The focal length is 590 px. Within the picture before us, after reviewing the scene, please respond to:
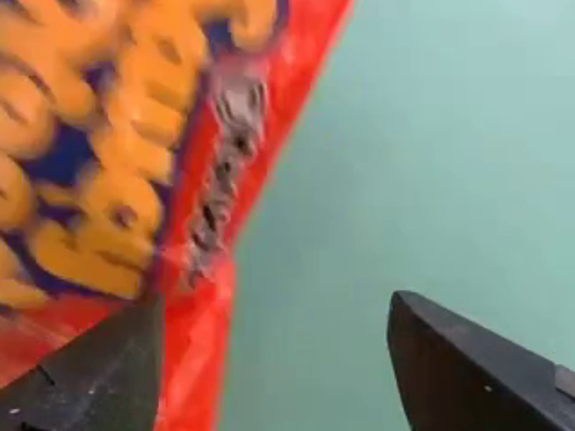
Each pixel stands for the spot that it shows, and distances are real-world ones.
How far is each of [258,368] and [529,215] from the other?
0.102m

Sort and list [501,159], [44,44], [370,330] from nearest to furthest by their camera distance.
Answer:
[44,44]
[370,330]
[501,159]

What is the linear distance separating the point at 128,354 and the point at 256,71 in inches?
2.14

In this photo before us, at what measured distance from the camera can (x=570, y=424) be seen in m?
0.065

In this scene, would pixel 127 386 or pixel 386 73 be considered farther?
pixel 386 73

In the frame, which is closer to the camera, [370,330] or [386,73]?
[370,330]

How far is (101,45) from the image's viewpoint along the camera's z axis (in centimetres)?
9.8

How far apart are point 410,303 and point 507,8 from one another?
176 mm

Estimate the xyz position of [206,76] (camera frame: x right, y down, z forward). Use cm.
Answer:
(-1.4, -2.4, 10.3)

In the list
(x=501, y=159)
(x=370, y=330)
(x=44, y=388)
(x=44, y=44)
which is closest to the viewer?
(x=44, y=388)

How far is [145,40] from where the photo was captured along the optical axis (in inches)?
3.91

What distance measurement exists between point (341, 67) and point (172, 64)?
0.425 ft

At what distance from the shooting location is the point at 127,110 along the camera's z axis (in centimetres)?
10.1

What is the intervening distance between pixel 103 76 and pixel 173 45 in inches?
0.52

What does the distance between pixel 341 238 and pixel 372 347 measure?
0.117 ft

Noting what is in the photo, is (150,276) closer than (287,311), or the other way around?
(150,276)

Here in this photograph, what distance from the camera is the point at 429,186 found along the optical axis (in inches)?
7.97

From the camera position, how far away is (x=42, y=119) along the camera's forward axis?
98 millimetres

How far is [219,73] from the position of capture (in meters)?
0.103

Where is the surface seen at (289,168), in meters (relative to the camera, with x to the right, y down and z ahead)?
(0.000, -0.016, 0.203)

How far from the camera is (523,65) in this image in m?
0.225

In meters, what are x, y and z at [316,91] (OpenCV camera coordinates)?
(0.010, -0.045, 0.216)

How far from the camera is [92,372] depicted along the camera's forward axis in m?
0.071
